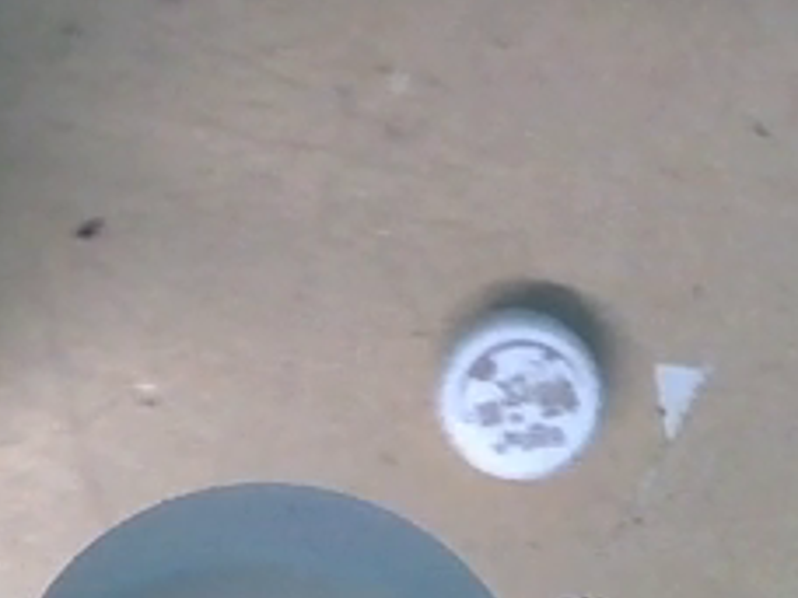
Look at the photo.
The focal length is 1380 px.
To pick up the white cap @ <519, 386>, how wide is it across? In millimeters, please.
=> Best guess: 30 mm.
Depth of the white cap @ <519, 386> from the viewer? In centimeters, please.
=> It's 24 cm away.
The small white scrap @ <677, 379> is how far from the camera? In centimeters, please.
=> Around 25 cm.
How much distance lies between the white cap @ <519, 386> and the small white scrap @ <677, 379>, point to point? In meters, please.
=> roughly 0.03 m
